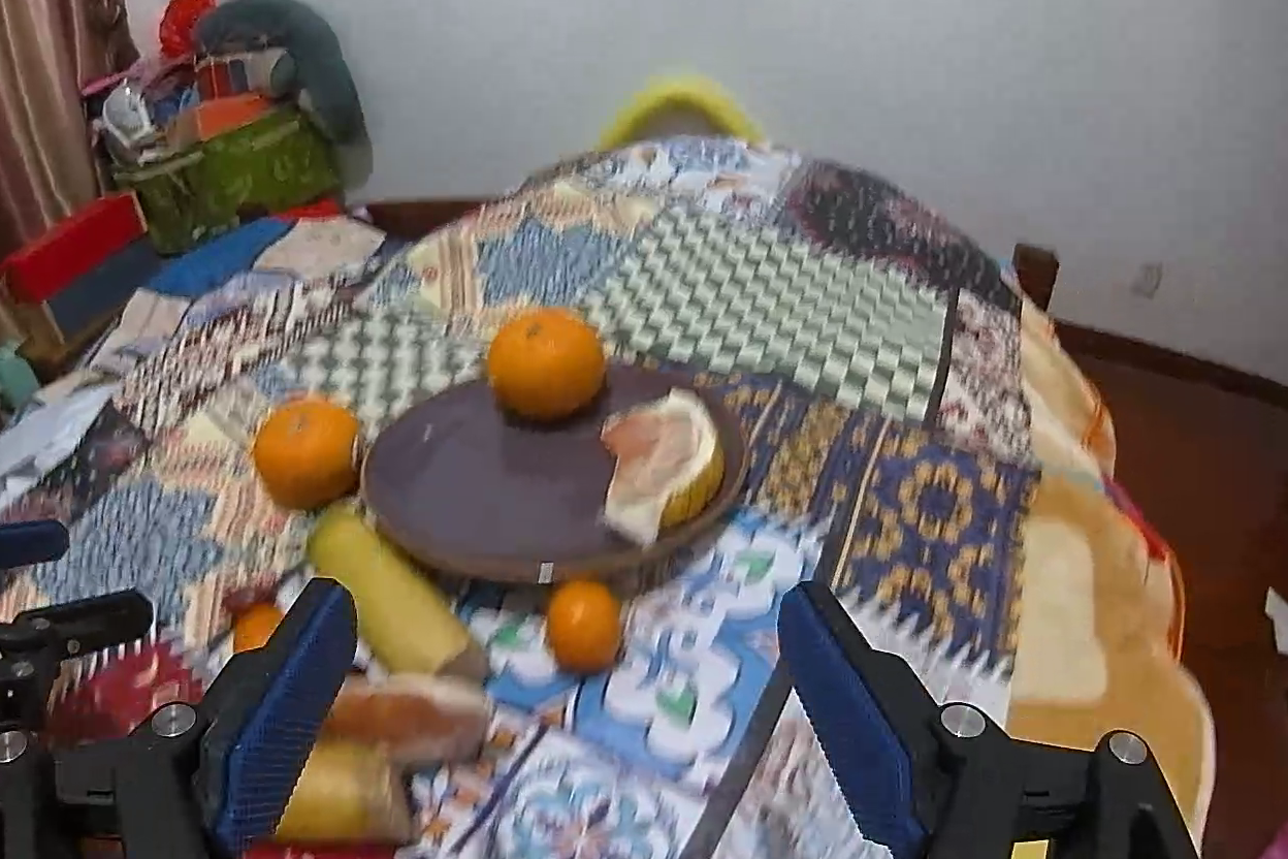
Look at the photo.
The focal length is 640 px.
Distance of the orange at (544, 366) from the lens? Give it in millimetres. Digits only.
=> 343
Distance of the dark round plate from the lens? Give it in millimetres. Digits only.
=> 318
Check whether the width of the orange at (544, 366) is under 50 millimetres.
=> no
